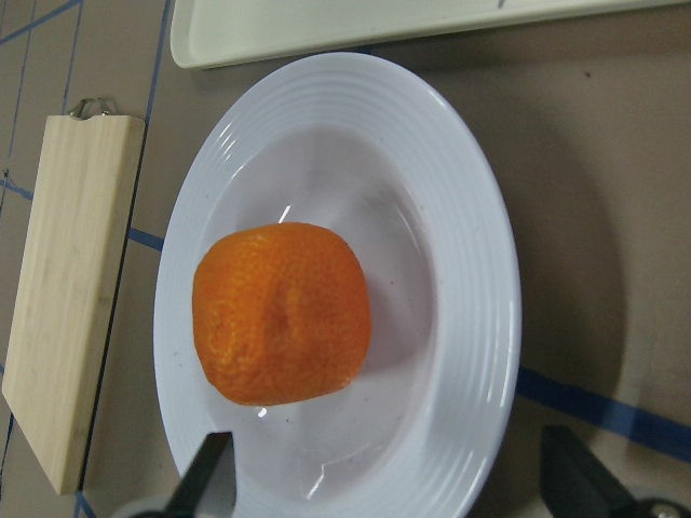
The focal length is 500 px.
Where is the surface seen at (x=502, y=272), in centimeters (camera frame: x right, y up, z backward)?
(4.5, -0.5, -14.9)

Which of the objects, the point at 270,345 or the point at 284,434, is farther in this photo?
the point at 284,434

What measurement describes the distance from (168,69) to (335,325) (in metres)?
0.305

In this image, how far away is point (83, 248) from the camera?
445 mm

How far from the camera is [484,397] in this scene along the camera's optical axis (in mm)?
151

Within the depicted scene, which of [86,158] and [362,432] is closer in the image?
[362,432]

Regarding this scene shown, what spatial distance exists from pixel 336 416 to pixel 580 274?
121mm

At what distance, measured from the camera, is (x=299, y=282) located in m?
0.175

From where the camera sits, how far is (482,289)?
155mm

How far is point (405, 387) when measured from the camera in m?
0.198

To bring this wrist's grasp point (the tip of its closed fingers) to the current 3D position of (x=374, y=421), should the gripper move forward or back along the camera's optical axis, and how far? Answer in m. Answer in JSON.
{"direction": "forward", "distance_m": 0.047}

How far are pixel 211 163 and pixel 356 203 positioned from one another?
9.4cm

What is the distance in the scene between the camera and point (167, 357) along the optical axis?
28.1 cm

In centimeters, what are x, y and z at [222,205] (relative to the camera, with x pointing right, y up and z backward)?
(-6.9, 2.7, -26.7)

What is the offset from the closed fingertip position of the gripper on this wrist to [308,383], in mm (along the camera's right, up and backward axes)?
(-26, 15, -17)

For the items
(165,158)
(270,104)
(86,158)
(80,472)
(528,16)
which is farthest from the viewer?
(86,158)

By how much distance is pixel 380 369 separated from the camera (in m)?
0.212

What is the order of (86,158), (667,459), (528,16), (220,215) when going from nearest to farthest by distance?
(667,459) < (528,16) < (220,215) < (86,158)

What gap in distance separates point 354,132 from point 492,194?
73 millimetres

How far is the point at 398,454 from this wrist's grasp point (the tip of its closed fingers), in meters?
0.022

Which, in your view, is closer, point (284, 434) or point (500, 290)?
point (500, 290)

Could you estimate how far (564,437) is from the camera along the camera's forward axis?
13.5 centimetres

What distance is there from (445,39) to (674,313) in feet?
0.448

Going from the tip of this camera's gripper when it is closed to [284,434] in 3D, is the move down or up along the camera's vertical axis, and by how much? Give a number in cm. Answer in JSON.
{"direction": "down", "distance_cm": 2.6}

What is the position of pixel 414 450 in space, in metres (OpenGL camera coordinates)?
(0.021, -0.067, -0.172)

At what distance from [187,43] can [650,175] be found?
322 millimetres

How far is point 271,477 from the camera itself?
0.743ft
